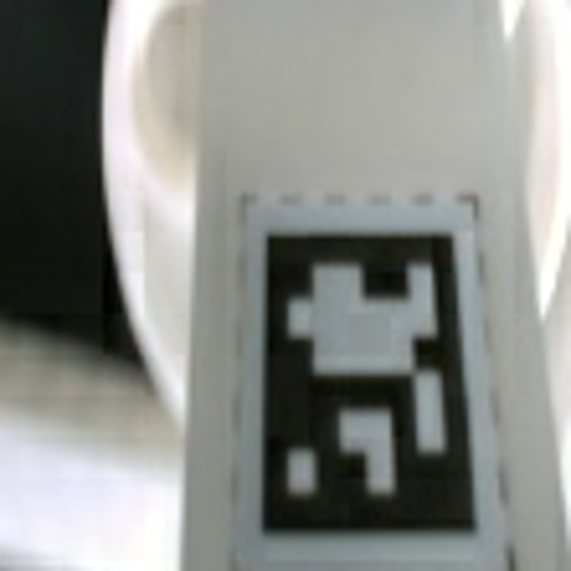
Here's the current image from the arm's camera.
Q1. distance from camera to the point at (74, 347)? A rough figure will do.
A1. 20 cm

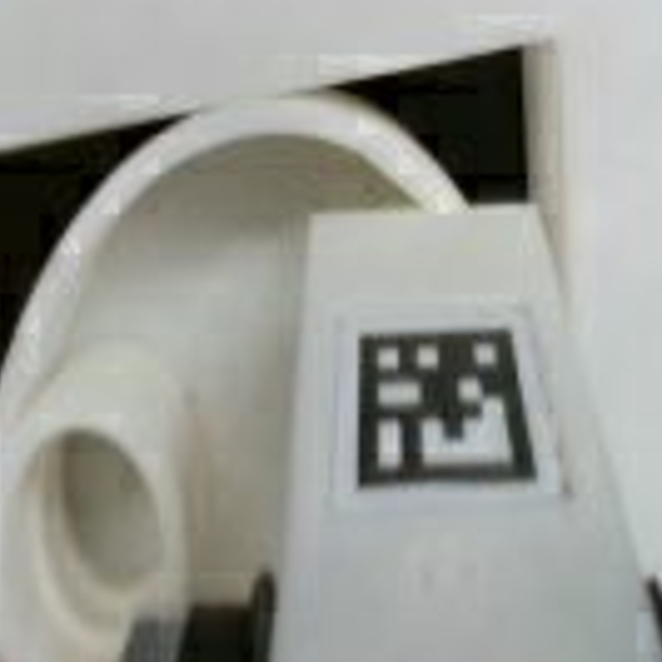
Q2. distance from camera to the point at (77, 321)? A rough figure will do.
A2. 14 cm

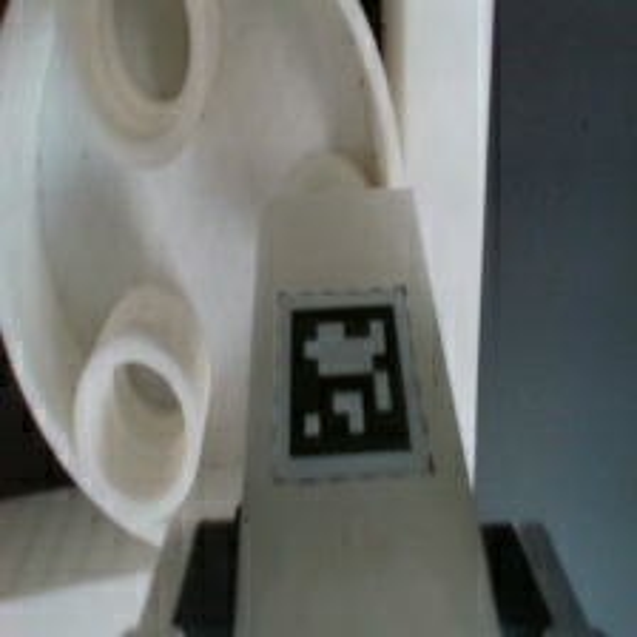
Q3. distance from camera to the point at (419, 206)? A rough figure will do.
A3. 11 cm

